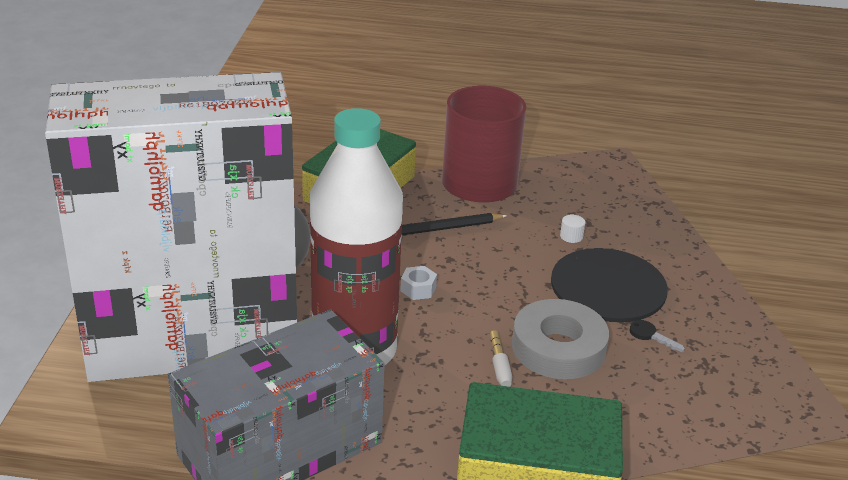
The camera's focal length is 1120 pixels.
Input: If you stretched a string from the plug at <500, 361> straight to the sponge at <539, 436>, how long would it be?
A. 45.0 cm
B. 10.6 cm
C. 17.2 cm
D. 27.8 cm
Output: B
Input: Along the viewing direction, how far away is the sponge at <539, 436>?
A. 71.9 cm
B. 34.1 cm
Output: A
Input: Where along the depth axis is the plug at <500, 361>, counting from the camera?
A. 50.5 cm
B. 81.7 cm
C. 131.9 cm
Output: B
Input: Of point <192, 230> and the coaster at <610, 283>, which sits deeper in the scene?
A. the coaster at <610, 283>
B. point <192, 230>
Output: A
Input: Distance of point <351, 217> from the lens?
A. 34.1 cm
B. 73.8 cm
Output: B
